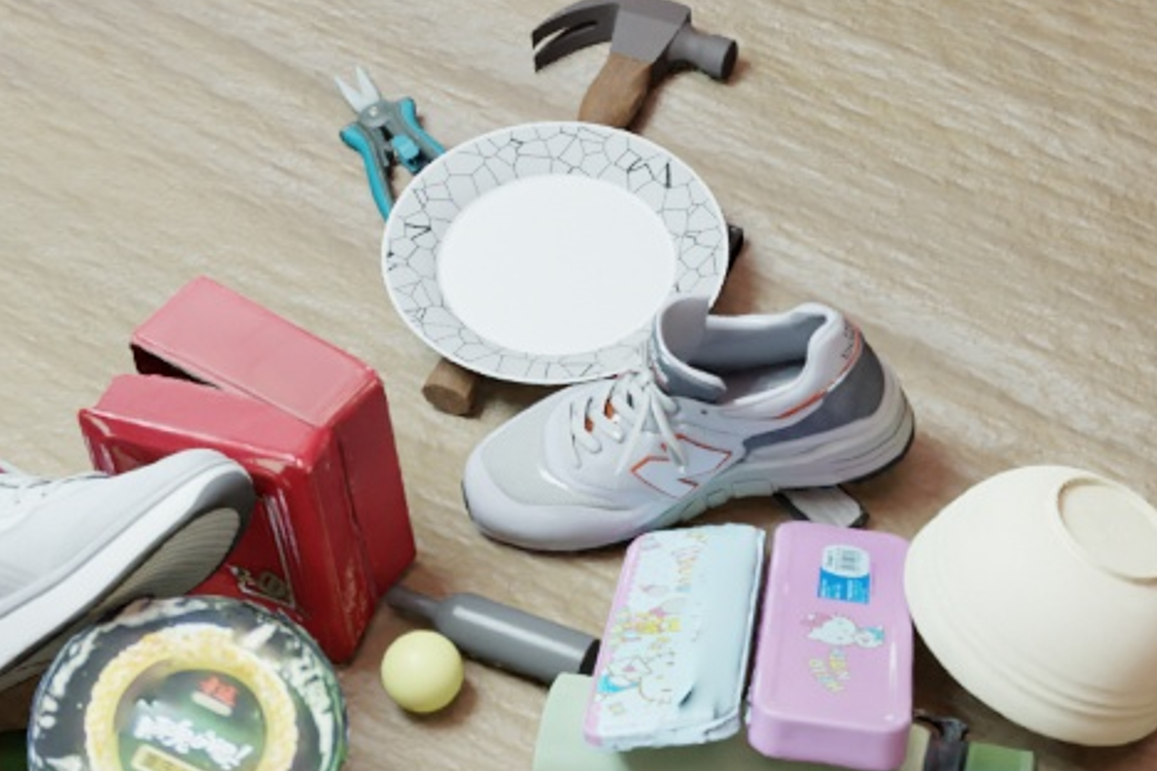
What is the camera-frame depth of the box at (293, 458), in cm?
112.8
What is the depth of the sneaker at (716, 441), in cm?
114.9
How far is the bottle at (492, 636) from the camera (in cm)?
114.5
